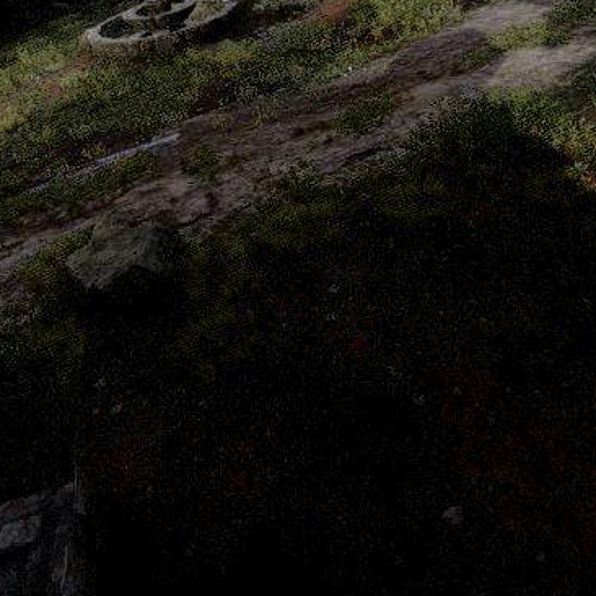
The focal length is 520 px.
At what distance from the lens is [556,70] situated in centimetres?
791

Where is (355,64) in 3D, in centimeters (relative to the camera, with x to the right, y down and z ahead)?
(108, -442, 933)

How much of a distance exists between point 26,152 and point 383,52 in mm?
6944

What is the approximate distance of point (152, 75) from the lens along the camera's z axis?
10895mm

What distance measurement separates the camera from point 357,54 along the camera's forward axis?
982cm

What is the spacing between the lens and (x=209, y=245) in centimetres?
591

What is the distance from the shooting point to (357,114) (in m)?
8.05

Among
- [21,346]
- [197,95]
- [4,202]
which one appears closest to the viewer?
[21,346]

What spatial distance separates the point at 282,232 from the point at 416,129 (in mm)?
2638

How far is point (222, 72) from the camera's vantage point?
34.2 feet

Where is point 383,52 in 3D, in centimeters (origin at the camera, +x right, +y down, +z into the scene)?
(162, -470, 947)

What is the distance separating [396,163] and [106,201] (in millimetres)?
4180

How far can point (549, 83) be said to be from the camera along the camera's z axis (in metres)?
7.67

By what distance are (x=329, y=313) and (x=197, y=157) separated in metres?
3.89

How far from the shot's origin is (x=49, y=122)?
9873mm

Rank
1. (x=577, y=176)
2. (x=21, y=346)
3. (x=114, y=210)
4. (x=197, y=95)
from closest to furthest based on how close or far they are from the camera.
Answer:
(x=21, y=346), (x=577, y=176), (x=114, y=210), (x=197, y=95)

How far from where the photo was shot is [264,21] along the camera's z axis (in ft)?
40.8

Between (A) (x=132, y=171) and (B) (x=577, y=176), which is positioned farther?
(A) (x=132, y=171)

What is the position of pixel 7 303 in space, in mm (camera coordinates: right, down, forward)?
(-3471, 41, 6015)

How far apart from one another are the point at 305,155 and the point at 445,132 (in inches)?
77.8

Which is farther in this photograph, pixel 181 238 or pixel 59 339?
pixel 181 238

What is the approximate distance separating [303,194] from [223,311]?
6.78 ft

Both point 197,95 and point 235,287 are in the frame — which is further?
point 197,95
